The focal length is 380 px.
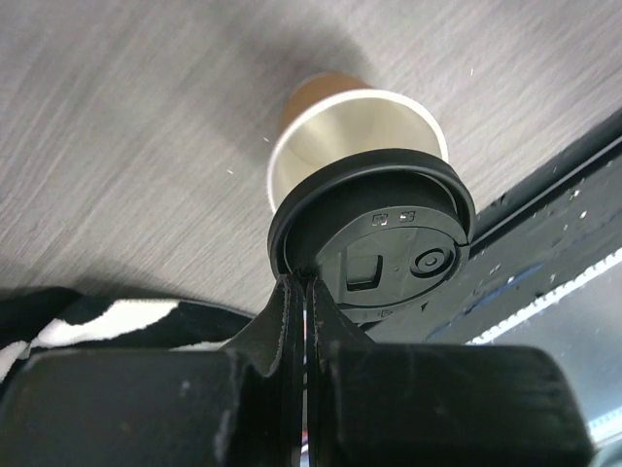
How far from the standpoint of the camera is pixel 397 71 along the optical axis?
245 millimetres

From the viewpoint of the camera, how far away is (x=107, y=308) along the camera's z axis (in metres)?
0.28

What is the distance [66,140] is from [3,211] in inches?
2.98

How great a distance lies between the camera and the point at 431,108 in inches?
10.36

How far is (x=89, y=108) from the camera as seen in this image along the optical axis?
23.2cm

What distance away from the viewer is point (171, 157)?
257 mm

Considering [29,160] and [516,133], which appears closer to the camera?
[29,160]

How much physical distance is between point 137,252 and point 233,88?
14.9 centimetres

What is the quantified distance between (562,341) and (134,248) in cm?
47.8

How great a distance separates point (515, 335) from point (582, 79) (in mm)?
279

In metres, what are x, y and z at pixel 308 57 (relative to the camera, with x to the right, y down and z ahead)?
(-0.002, -0.109, 0.233)

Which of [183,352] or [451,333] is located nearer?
[183,352]

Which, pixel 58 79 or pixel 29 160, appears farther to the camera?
pixel 29 160

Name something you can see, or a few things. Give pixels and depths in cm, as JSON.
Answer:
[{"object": "black plastic lid", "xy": [379, 243], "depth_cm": 14.3}]

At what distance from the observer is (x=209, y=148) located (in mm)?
257

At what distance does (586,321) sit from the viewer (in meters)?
0.43

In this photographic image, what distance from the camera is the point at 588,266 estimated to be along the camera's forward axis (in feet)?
1.24

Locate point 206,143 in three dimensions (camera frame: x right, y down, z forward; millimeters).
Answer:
(-71, -62, 255)
